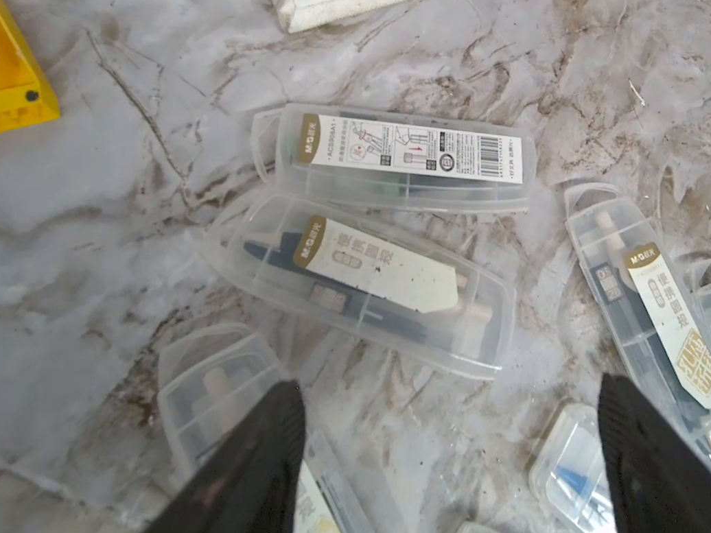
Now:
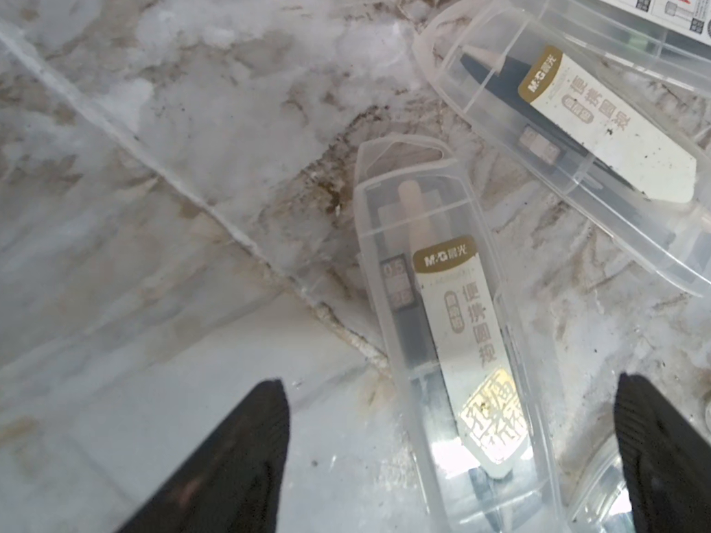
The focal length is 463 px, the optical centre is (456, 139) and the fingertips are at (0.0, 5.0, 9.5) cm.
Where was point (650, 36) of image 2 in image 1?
[398, 182]
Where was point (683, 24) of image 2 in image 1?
[420, 166]
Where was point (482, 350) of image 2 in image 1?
[301, 506]
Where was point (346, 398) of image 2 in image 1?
out of view
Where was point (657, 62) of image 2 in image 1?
[409, 200]
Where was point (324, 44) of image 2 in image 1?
[118, 269]
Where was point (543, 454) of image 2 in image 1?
out of view
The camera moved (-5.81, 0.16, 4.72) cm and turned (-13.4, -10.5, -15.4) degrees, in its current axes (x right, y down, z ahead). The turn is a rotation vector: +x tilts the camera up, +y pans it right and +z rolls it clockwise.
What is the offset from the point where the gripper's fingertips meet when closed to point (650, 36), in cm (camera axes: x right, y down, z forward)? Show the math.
Same point in image 1: (398, 182)
Lens distortion: small
Without the rotation = (398, 182) rotated by (13.4, 10.5, 15.4) degrees = (488, 69)
Disparity in x = 488 - 650 = -162 px
Pixels from centre = 488 - 456 = 32 px
Depth = (focal length · move right - pixels from centre · move ahead) / disparity = (463 · (-5.81) - 32 · 4.72) / (-162) = (-2690.03 - 151.04) / (-162) = -2841.07 / (-162) = 17.5 cm
Right of the camera ≈ 7.3 cm
Down from the camera ≈ -3.7 cm
From the fingertips = (right, down, depth) - fingertips = (7.3, -3.7, 17.5) - (0.0, 5.0, 9.5) = (7.3, -8.7, 8.0) cm
Between the fingers? no
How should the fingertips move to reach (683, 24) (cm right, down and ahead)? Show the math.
Same point in image 1: (420, 166)
Lens distortion: small
Without the rotation = (420, 166) rotated by (13.4, 10.5, 15.4) degrees = (513, 59)
Disparity in x = 513 - 683 = -170 px
Pixels from centre = 513 - 456 = 57 px
Depth = (focal length · move right - pixels from centre · move ahead) / disparity = (463 · (-5.81) - 57 · 4.72) / (-170) = (-2690.03 - 269.04) / (-170) = -2959.07 / (-170) = 17.4 cm
Right of the camera ≈ 8.6 cm
Down from the camera ≈ -4.1 cm
From the fingertips = (right, down, depth) - fingertips = (8.6, -4.1, 17.4) - (0.0, 5.0, 9.5) = (8.6, -9.1, 7.9) cm
Between the fingers? no
